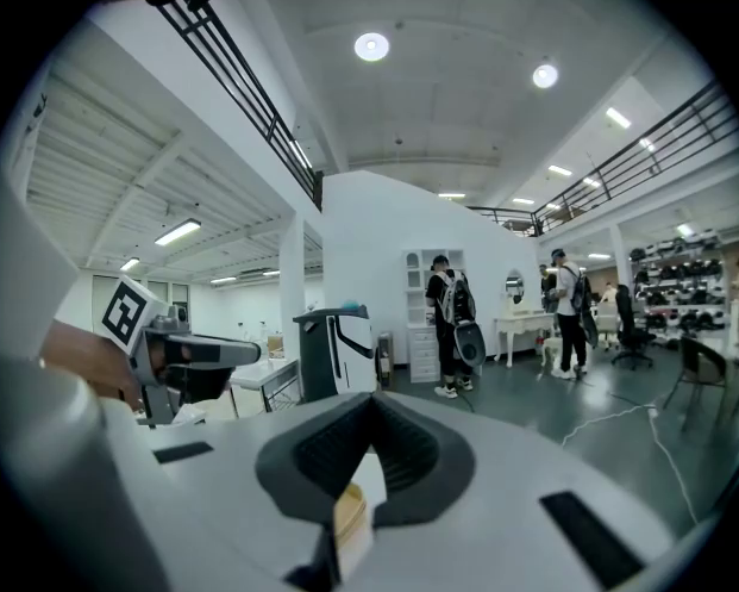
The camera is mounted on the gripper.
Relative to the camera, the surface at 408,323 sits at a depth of 8 ft.
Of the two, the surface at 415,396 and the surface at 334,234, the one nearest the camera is the surface at 415,396.
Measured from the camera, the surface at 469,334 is 6 ft away.
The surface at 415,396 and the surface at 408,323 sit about 3 ft from each other.
